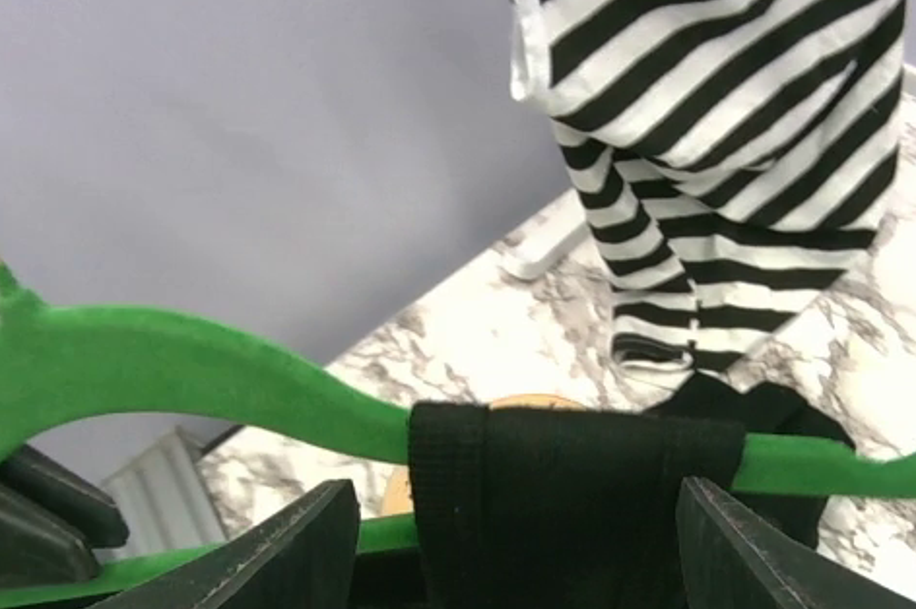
distance from fingertips to the black strap @ x=540, y=590: 1 inch
